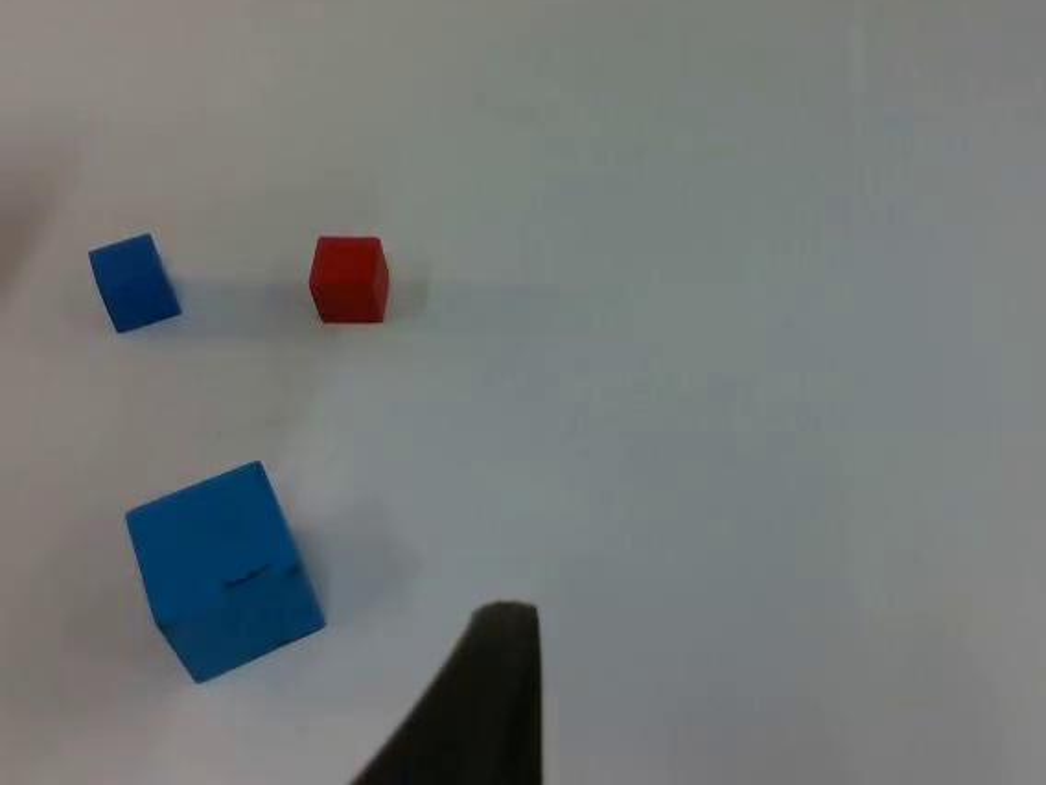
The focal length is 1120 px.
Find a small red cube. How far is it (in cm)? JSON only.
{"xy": [350, 277], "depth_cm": 50.2}
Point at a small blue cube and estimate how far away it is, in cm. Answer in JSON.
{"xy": [135, 281], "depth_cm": 50.5}
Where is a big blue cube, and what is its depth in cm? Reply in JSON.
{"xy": [223, 572], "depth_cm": 38.4}
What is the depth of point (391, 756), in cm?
8.5
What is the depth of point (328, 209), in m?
0.574
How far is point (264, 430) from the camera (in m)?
0.482
